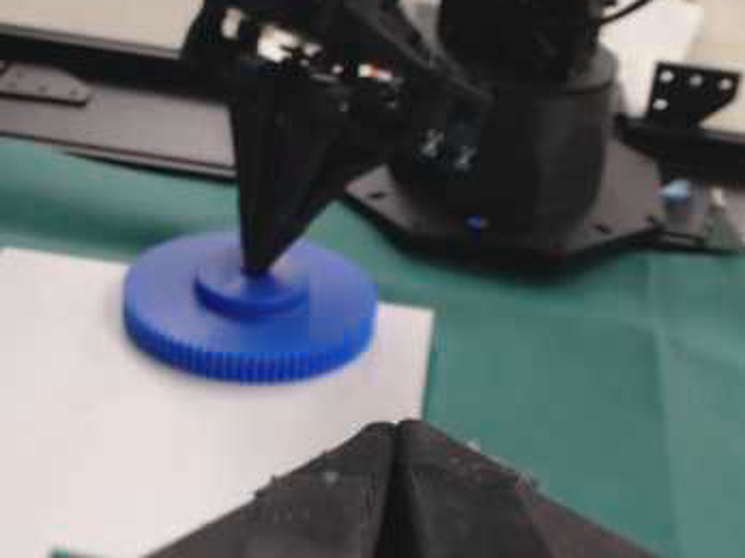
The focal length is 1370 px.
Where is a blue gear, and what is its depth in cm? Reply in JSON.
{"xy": [295, 322], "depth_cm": 61.6}
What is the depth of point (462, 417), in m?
0.606
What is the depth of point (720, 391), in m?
0.649
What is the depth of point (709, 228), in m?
0.763
